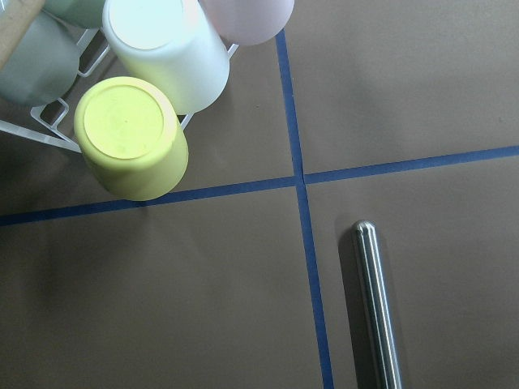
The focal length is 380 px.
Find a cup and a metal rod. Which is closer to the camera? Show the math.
Cup: at (130, 137), depth ≈ 21.5 cm
Metal rod: at (366, 242), depth ≈ 35.1 cm
Compare the depths: 21.5 < 35.1
Closer: cup
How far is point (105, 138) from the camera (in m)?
0.212
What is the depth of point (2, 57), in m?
0.204
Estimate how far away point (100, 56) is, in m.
0.371
